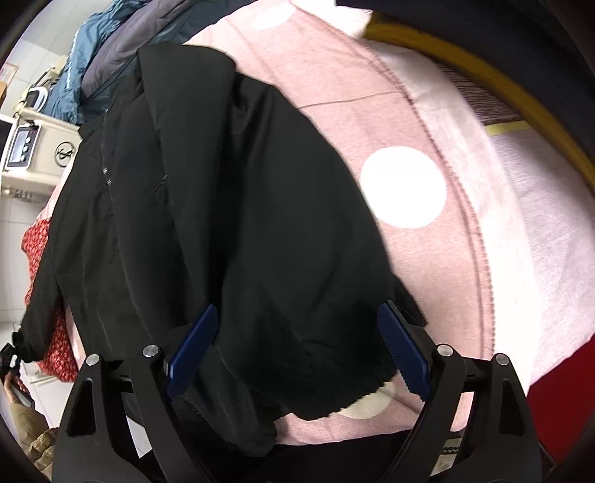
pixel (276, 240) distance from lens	15.1 cm.
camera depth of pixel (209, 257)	14.5 cm.
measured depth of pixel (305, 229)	14.8 cm.
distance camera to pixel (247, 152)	15.9 cm.
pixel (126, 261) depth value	14.2 cm.
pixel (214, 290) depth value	14.8 cm.
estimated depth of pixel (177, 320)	14.9 cm.
